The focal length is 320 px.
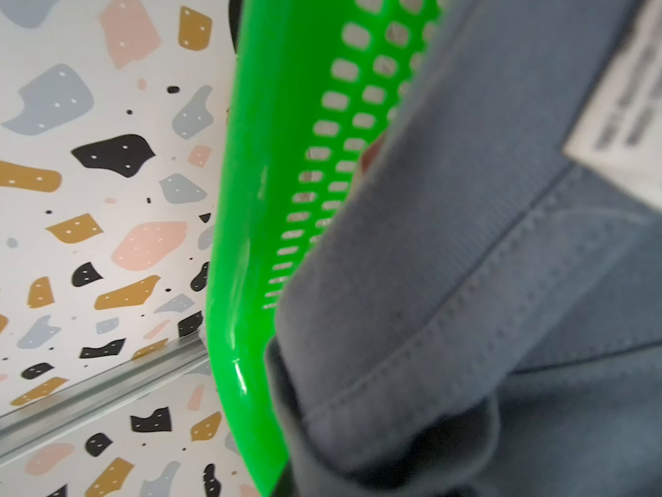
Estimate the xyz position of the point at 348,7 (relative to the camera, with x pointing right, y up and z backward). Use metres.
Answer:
(0.004, 0.050, -0.073)

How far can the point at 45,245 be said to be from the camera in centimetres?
25.3

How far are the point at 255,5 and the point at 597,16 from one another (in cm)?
6.5

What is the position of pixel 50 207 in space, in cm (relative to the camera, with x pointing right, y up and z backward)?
(-18.3, 2.5, -23.7)

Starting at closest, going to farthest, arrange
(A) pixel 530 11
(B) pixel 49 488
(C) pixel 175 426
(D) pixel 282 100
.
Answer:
1. (A) pixel 530 11
2. (D) pixel 282 100
3. (B) pixel 49 488
4. (C) pixel 175 426

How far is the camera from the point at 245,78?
0.08 m

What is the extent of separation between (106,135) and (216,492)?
0.38 metres

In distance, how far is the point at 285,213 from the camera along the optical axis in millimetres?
106

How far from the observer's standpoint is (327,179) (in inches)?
4.04

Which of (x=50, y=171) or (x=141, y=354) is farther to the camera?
(x=141, y=354)

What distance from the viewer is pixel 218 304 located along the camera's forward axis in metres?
0.13

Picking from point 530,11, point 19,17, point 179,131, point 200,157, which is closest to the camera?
point 530,11

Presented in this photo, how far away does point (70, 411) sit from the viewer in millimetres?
381

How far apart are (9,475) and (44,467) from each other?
2.4 centimetres

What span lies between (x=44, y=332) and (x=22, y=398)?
0.327ft

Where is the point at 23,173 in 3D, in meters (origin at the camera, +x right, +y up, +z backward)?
(-0.179, 0.041, -0.214)

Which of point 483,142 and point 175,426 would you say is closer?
point 483,142

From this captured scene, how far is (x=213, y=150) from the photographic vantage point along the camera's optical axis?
0.895 feet

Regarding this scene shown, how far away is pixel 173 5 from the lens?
0.19m

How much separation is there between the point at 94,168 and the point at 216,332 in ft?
0.55

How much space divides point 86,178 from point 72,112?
45 millimetres

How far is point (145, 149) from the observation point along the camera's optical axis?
243 mm

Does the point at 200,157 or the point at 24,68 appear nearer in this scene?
the point at 24,68
